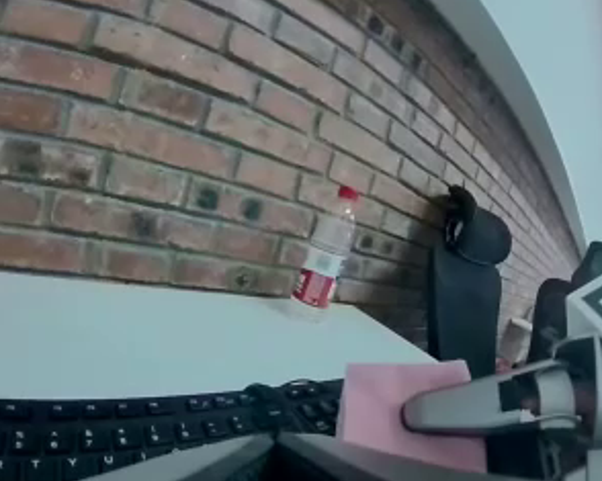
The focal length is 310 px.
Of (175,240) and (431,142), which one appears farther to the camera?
(431,142)

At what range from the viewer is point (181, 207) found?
0.439 m

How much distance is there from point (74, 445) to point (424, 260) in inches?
33.79

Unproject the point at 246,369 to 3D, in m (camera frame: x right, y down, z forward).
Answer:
(-0.057, 0.137, 0.307)

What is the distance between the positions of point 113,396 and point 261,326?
0.247m

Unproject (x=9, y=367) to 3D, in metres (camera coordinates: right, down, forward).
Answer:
(-0.236, 0.095, 0.173)

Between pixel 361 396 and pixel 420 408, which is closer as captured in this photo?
pixel 420 408

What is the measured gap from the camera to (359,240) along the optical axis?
0.668m

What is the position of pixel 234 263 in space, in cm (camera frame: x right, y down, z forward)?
(-11.1, 3.7, 51.1)

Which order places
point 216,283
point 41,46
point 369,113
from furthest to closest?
point 369,113 → point 216,283 → point 41,46

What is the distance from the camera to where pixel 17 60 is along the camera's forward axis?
270 mm

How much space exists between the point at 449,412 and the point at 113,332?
0.316 m

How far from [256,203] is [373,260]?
333 millimetres

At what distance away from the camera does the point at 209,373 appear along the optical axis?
27.8 cm

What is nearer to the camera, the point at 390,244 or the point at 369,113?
the point at 369,113

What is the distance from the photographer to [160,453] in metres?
0.137

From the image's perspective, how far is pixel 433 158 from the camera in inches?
29.49

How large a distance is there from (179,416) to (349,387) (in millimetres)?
121

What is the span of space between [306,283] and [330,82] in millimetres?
354

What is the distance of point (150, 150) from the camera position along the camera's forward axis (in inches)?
15.59

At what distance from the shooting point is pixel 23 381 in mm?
168

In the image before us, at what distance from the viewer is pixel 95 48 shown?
32.3 cm

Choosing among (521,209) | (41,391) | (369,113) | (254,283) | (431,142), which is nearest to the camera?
(41,391)
